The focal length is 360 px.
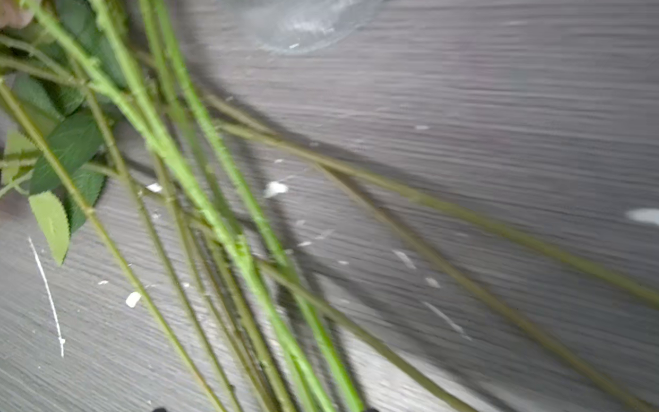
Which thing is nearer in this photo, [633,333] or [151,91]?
[633,333]

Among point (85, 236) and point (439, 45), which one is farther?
point (85, 236)

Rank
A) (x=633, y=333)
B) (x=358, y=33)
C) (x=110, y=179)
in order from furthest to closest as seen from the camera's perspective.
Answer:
(x=110, y=179) > (x=358, y=33) > (x=633, y=333)

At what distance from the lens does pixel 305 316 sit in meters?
0.159

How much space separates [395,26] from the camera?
0.515ft

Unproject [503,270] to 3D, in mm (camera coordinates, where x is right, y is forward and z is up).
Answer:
(64, 146, -23)

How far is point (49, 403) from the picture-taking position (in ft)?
0.671

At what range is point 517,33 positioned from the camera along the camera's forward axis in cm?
14.7

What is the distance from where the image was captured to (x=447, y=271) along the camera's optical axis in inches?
5.87

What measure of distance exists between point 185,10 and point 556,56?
0.167 m

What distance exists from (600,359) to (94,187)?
24.5cm

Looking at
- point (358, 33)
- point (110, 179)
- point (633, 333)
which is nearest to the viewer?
point (633, 333)

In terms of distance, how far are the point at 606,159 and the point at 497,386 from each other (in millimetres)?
85

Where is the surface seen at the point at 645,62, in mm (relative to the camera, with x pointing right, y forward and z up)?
(102, 139, 44)

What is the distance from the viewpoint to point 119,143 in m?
0.191

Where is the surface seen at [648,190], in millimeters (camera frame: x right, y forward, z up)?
(103, 138, 4)

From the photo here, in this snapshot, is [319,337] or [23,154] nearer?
[319,337]

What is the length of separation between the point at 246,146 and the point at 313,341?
0.305ft

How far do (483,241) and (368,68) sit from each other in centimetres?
8.1

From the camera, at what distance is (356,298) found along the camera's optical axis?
0.159 metres

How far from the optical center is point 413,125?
0.508ft

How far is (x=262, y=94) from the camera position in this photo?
0.170 metres

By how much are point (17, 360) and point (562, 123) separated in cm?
33.3
